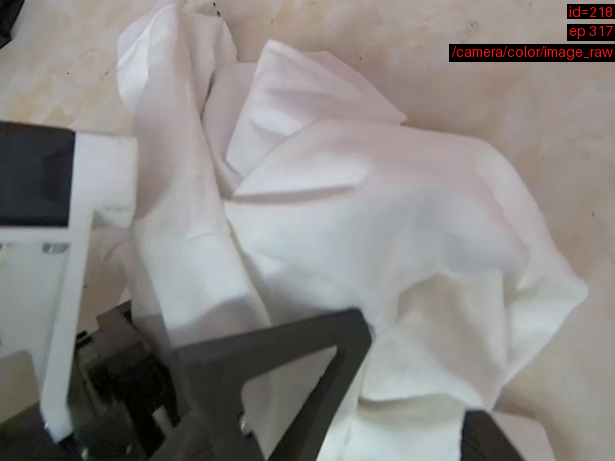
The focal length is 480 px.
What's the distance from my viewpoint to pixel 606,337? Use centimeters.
21.1 cm
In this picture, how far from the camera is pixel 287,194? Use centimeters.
17.5 cm
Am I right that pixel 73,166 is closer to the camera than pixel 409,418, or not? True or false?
True
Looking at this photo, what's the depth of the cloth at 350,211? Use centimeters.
16.3 cm
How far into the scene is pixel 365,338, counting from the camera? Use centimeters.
16.6 cm
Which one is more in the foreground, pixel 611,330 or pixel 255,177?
Pixel 255,177
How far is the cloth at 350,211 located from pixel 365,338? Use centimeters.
4.0 cm
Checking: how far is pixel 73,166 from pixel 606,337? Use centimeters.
21.7 cm
